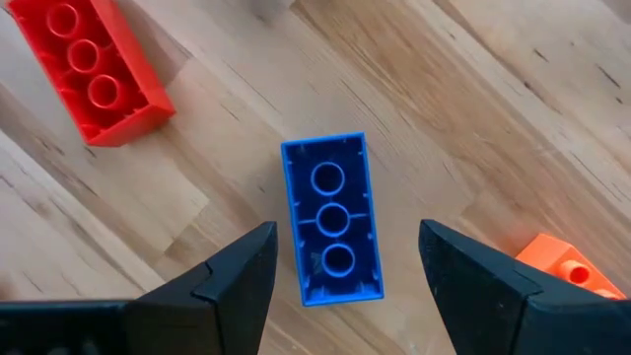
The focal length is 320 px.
Plotting raw top-origin pixel (x, y) centers on a standard y-up chart, which point sits nearer the chart's bottom, the blue block at (325, 162) or the red block at (77, 34)?
The red block.

Is it untrue that the red block at (77, 34) is not left of the blue block at (325, 162)?
Yes.

To move the blue block at (325, 162) onto the spot of the red block at (77, 34) by the shortest path, which way does it go in the image, right or left?
Left.

If the photo is cropped starting at the upper edge, would the red block at (77, 34) be removed before the blue block at (325, 162)?
Yes.

